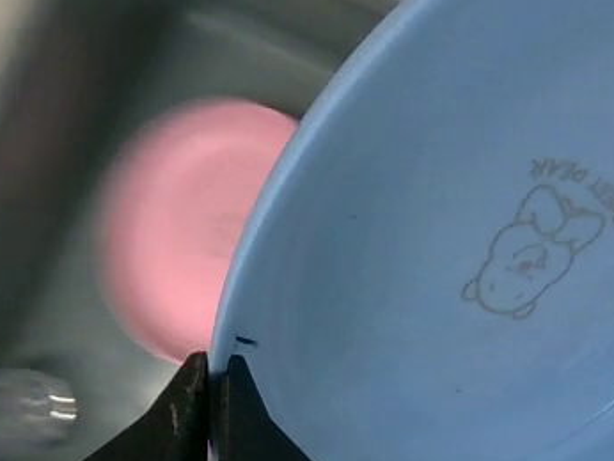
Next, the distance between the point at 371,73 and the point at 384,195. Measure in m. 0.034m
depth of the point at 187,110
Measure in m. 0.573m
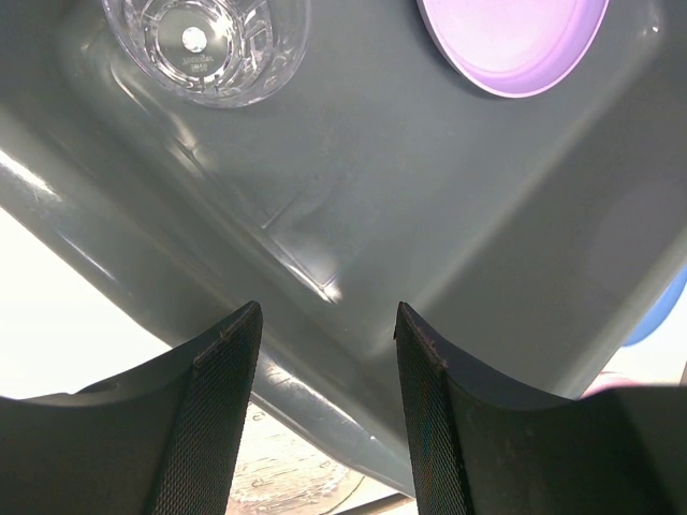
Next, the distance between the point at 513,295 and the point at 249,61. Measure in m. 0.260m
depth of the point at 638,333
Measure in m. 0.545m
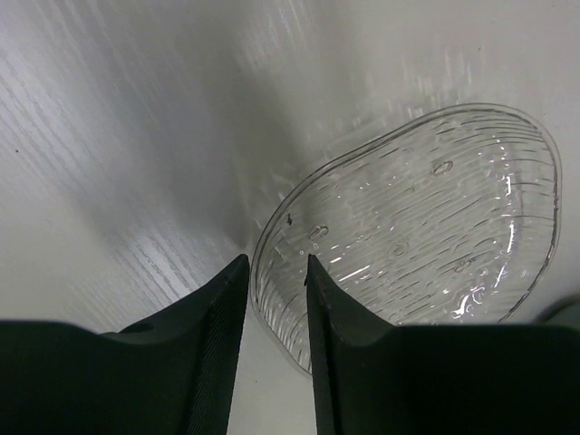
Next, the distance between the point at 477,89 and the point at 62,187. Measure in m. 0.165m
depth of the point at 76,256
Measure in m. 0.139m
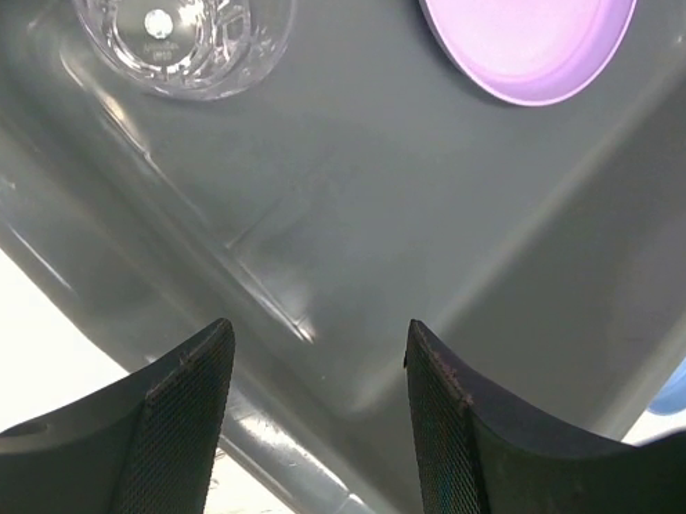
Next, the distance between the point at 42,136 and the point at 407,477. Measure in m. 0.259m
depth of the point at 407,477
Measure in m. 0.311m
